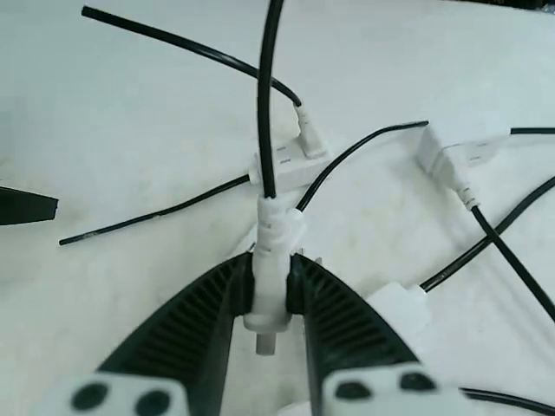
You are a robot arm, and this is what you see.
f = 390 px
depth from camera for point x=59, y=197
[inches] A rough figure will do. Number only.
11
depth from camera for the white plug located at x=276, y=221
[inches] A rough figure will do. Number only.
5
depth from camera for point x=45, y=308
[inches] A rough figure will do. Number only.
9
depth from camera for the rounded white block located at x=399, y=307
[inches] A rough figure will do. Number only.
8
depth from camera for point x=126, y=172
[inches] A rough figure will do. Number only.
11
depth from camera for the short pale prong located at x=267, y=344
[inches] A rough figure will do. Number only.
5
